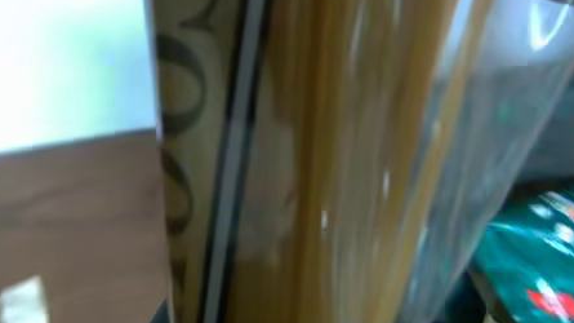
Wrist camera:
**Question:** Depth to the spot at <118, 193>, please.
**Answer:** It's 0.556 meters away.

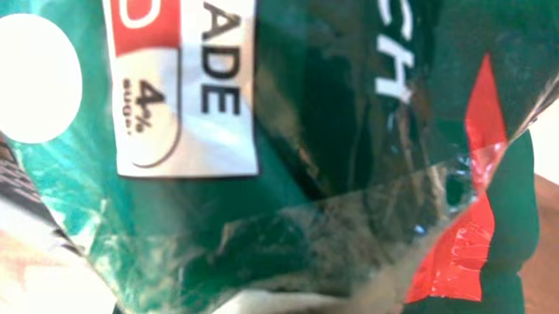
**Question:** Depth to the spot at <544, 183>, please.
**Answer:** It's 0.629 meters away.

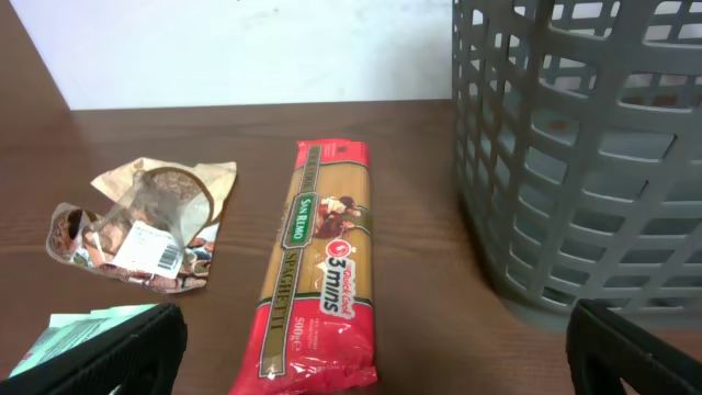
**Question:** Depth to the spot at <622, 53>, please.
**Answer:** It's 0.128 meters away.

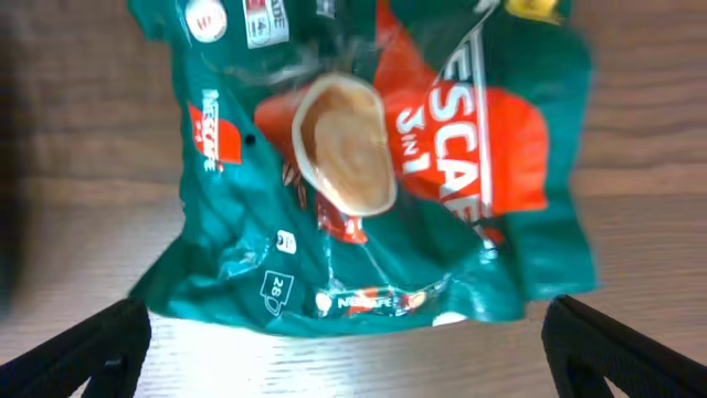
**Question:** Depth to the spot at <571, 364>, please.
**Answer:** It's 0.084 meters away.

